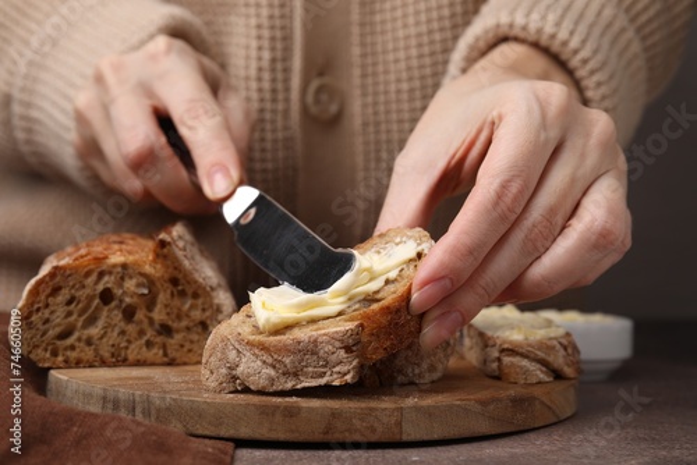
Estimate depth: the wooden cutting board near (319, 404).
Approximately 60.2 cm.
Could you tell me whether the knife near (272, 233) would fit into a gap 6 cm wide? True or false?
True.
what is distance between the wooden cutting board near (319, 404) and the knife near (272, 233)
About 10.5 cm.
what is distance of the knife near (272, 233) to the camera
It's about 67.6 cm away.
